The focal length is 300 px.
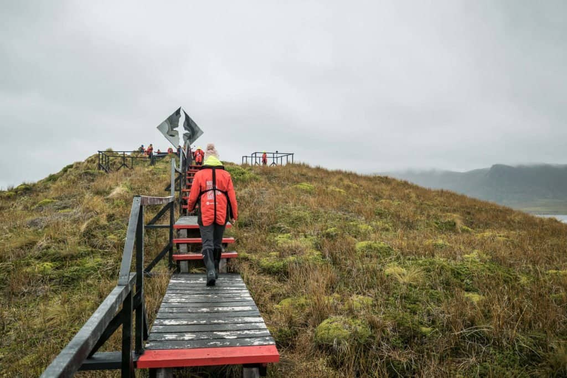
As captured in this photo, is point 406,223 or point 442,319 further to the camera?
point 406,223

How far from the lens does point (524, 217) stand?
12.3 meters

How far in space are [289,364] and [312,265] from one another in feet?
8.33

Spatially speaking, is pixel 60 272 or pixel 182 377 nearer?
pixel 182 377

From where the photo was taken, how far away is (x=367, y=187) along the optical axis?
15.0 meters

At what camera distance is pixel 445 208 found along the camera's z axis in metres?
12.6

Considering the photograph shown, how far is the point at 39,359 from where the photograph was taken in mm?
3318

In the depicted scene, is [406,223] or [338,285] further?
[406,223]

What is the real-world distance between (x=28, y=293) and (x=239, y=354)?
14.7 feet

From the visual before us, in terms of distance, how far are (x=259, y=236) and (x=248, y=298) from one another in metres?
3.31

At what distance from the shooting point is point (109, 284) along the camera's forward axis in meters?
5.11

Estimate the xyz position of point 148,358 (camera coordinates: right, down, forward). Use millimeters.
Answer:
(-1156, 1447, 2535)

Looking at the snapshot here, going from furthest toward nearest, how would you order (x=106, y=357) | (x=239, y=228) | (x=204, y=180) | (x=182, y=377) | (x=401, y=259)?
(x=239, y=228) > (x=401, y=259) > (x=204, y=180) > (x=182, y=377) > (x=106, y=357)

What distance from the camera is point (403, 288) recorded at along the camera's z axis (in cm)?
467

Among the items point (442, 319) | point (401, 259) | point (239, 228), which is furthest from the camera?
point (239, 228)

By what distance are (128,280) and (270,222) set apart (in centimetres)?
624

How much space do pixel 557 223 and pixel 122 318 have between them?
14.7 metres

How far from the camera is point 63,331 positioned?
390cm

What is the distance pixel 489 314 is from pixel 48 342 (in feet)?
18.3

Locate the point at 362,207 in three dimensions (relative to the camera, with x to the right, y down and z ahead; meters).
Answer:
(2.91, 0.67, 10.88)

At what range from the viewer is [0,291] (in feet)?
16.2

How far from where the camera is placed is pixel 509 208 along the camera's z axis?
14570 millimetres

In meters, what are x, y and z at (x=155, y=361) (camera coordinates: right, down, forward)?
(-1.08, 1.46, 2.51)
